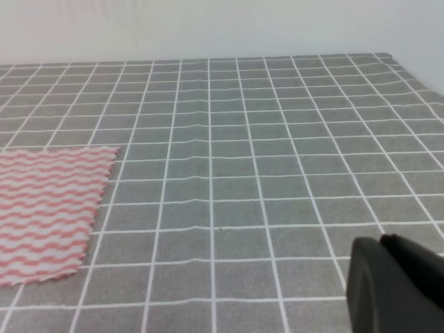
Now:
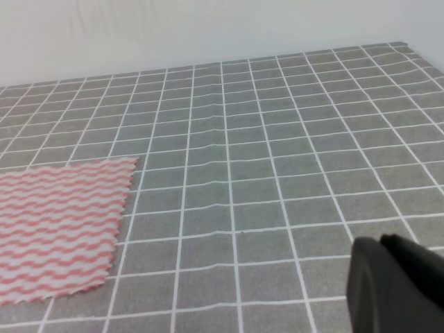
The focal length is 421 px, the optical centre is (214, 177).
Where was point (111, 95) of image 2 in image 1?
[94, 82]
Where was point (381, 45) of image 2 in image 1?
[367, 55]
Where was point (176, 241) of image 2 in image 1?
[153, 233]
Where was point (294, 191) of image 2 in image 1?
[274, 191]
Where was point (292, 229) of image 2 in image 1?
[270, 229]
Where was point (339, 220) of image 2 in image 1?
[317, 222]
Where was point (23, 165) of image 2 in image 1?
[1, 147]
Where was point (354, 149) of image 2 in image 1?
[335, 154]
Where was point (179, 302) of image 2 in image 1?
[153, 294]
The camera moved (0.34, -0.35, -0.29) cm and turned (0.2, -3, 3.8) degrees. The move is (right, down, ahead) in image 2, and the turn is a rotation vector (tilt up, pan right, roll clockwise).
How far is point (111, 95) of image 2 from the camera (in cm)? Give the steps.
Same point in image 1: (94, 82)
Lens distortion: small
Without the rotation = (94, 82) rotated by (-0.2, 3, -3.8) degrees = (112, 92)
Parallax in y = 92 − 95 = -3 px, too small to triangulate
Depth ≈ 69.9 cm
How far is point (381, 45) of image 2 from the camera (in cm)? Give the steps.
Same point in image 1: (367, 55)
Lens distortion: small
Without the rotation = (367, 55) rotated by (-0.2, 3, -3.8) degrees = (384, 43)
Parallax in x = 384 − 381 = 3 px, too small to triangulate
Depth ≈ 75.5 cm
